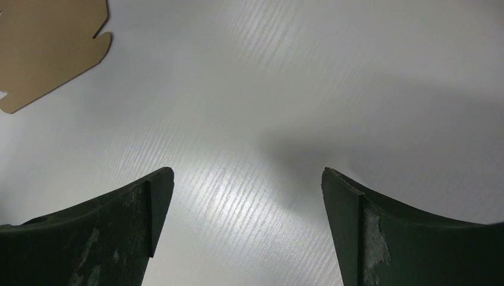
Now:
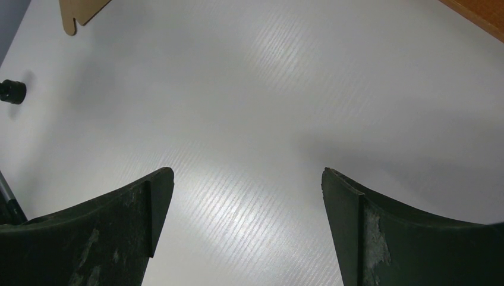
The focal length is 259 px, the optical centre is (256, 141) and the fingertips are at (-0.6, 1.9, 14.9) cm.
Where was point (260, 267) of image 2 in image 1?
[252, 263]
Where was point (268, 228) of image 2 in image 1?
[258, 221]
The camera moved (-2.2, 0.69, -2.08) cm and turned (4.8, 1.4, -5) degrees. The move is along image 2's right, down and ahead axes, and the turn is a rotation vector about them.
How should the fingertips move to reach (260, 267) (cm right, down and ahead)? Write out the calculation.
Same point in image 1: (252, 263)
Lens distortion: small
Without the rotation = (252, 263) rotated by (-4.8, -1.4, 5) degrees = (233, 290)
Disparity in x = 233 - 260 = -27 px
Pixels from centre = 233 - 256 = -23 px
Depth = (focal length × move right - pixels from centre × move ahead) / disparity = (259 × (-2.2) - (-23) × (-2.08)) / (-27) = (-569.8 - 47.84) / (-27) = -617.64 / (-27) = 22.9 cm
Right of the camera = (x - centre x) × depth / focal length = (260 - 256) × 22.9 / 259 = 0.4 cm
Down from the camera = (y - centre y) × depth / focal length = (267 - 141) × 22.9 / 259 = 11.1 cm
From the fingertips = (right, down, depth) - fingertips = (0.4, 11.1, 22.9) - (-0.6, 1.9, 14.9) = (1.0, 9.2, 8.0) cm
Between the fingers? no
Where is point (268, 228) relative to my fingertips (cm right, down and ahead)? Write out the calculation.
Same point in image 1: (258, 221)
Lens distortion: small
Without the rotation = (258, 221) rotated by (-4.8, -1.4, 5) degrees = (243, 245)
Disparity in x = 243 - 268 = -25 px
Pixels from centre = 243 - 256 = -13 px
Depth = (focal length × move right - pixels from centre × move ahead) / disparity = (259 × (-2.2) - (-13) × (-2.08)) / (-25) = (-569.8 - 27.04) / (-25) = -596.84 / (-25) = 23.9 cm
Right of the camera = (x - centre x) × depth / focal length = (268 - 256) × 23.9 / 259 = 1.1 cm
Down from the camera = (y - centre y) × depth / focal length = (228 - 141) × 23.9 / 259 = 8.0 cm
From the fingertips = (right, down, depth) - fingertips = (1.1, 8.0, 23.9) - (-0.6, 1.9, 14.9) = (1.7, 6.1, 9.0) cm
Between the fingers? no
